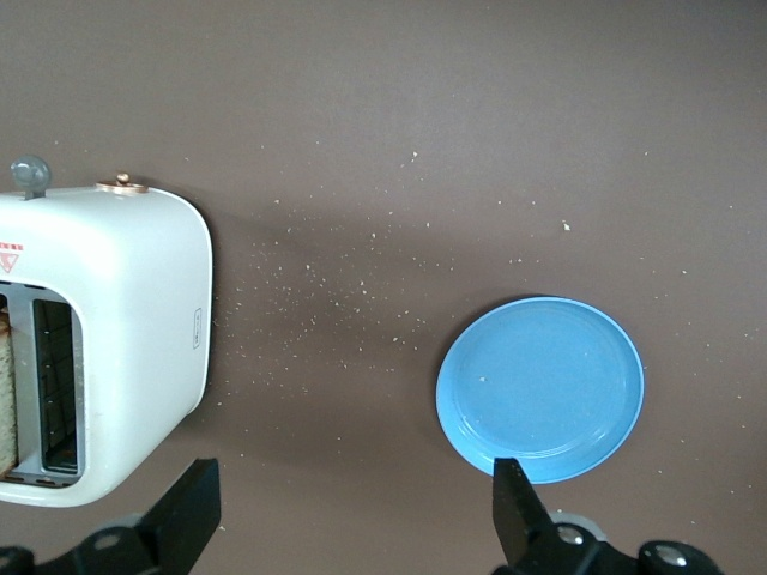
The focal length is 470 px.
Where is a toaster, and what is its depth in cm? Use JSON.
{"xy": [102, 342], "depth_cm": 29.7}
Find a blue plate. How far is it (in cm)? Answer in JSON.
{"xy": [539, 388], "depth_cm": 46.3}
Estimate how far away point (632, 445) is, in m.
0.483
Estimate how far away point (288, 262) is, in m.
0.445
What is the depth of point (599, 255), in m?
0.434
